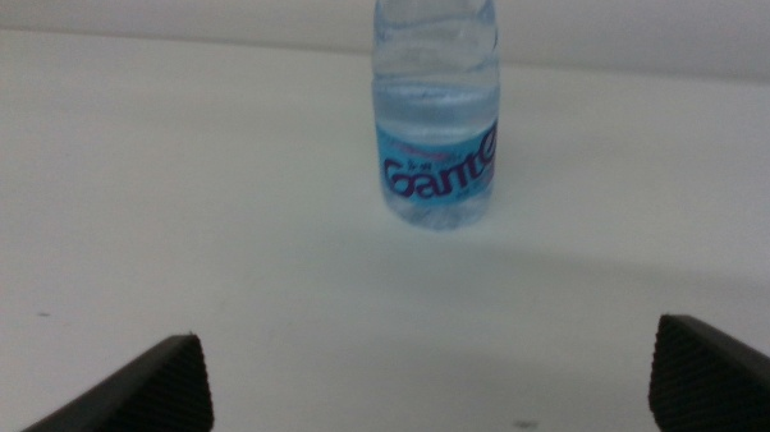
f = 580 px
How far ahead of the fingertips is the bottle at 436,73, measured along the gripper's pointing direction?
Roughly 0.178 m.
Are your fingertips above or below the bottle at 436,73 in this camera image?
Below.
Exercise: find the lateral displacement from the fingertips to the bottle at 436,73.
Right 0.007 m.
